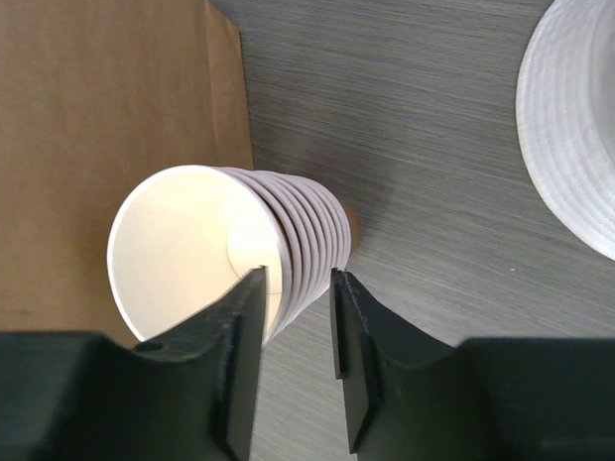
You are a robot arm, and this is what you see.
Find the depth of the point at (442,211).
A) 13 in B) 18 in C) 9 in
A) 13 in
closer one? the point at (189,231) / the point at (512,330)
A) the point at (189,231) B) the point at (512,330)
A) the point at (189,231)
The point at (23,356) and the point at (512,330): distance?
A) 14 in B) 20 in C) 29 in D) 9 in
A) 14 in
Range to the point at (251,404)?
A) 9 in B) 4 in C) 2 in
B) 4 in
Which is farther away in this picture, the point at (121,32) or the point at (23,356)?
A) the point at (121,32) B) the point at (23,356)
A) the point at (121,32)
Give an estimate of the distance between the point at (442,211) and the point at (236,122).
A) 8 in B) 26 in C) 12 in D) 17 in
A) 8 in
Give the 3D distance separating the point at (251,404) and the point at (121,32).
A) 8 in B) 5 in
A) 8 in
Is the point at (236,122) nearer than 19 in to the camera or not?
A) No B) Yes
B) Yes
